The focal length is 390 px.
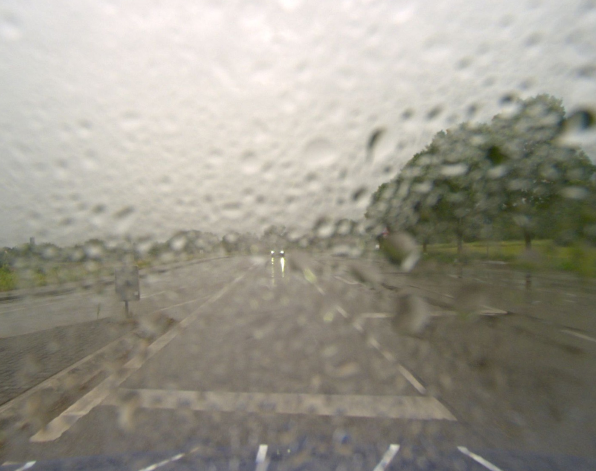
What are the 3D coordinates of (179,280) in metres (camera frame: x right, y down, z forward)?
(-6.55, 2.47, 20.47)

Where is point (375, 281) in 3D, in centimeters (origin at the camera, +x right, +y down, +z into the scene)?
(308, 194, 1627)

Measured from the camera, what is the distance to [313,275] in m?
20.4

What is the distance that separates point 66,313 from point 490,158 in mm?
26573

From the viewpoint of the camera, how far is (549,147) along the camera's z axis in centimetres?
2486

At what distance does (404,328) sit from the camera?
7594mm

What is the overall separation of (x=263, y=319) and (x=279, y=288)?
599 centimetres

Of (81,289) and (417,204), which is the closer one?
(81,289)

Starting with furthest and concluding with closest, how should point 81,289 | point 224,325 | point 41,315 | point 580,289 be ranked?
1. point 580,289
2. point 81,289
3. point 41,315
4. point 224,325

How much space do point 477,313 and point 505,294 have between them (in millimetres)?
3878

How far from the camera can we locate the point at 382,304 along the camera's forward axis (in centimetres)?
1048

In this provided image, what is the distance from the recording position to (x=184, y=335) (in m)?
7.17

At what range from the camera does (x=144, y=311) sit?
1037 centimetres

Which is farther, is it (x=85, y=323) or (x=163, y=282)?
(x=163, y=282)

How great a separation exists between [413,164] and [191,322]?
42946 mm

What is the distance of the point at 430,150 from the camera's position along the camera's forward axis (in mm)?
37415

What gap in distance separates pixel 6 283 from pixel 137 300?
14.5 metres

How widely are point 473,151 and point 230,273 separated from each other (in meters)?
18.9

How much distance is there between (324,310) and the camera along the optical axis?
9.66m

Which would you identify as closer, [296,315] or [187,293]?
[296,315]

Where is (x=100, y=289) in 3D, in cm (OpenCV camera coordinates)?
(-1018, 277, 1890)

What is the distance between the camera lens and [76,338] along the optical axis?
6553 millimetres

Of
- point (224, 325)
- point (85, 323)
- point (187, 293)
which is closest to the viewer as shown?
point (224, 325)
